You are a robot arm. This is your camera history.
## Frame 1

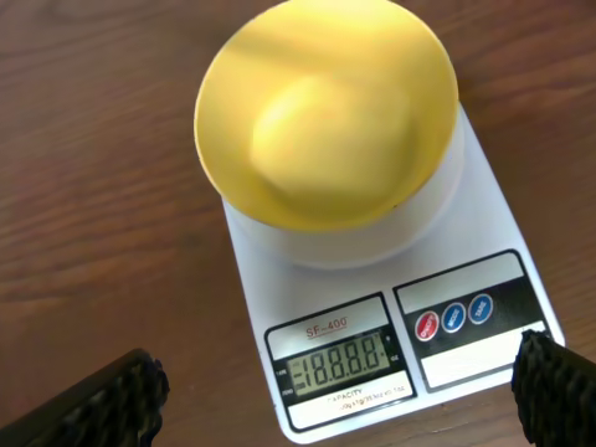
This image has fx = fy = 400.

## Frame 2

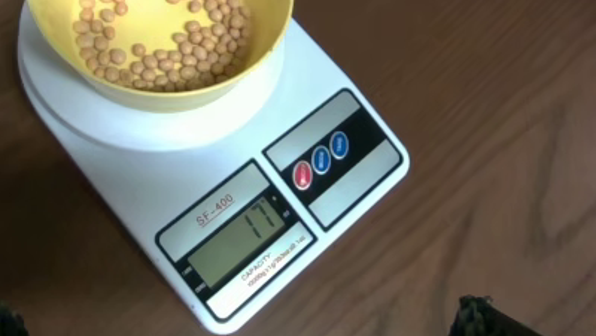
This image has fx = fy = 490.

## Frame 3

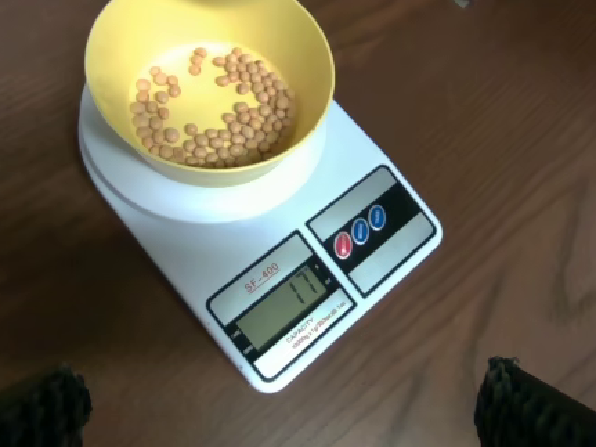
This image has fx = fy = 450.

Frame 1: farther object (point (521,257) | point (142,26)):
point (142,26)
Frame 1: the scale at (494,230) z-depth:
204 mm
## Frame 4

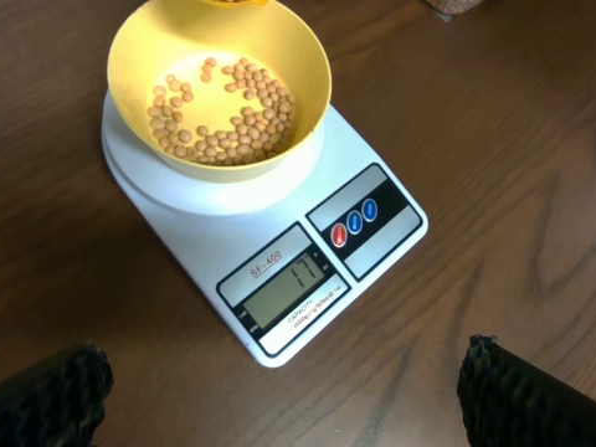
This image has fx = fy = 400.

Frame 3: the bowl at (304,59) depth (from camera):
248 mm
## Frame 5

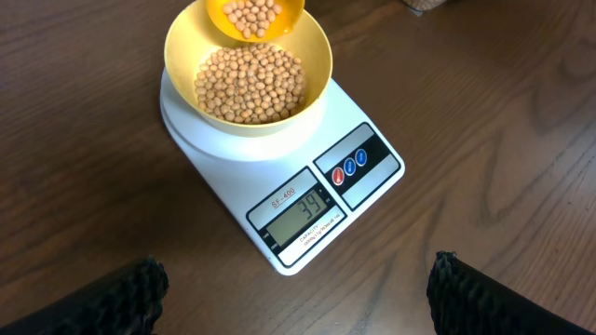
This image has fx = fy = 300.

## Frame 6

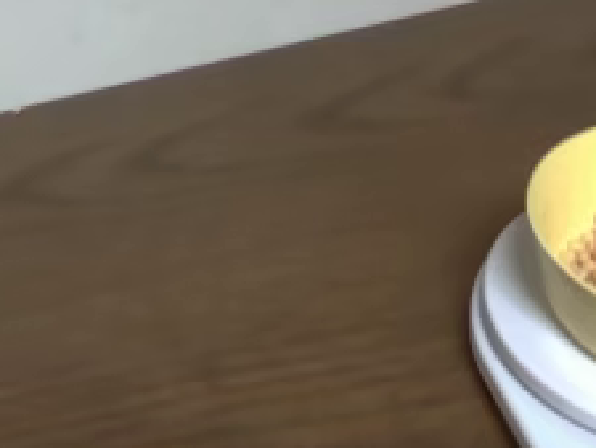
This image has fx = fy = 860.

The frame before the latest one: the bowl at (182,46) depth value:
224 mm
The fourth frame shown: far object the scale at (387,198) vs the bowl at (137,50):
the scale
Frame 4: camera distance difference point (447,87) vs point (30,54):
58 mm
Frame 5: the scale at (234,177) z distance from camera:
247 mm
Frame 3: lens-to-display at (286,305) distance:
248 mm
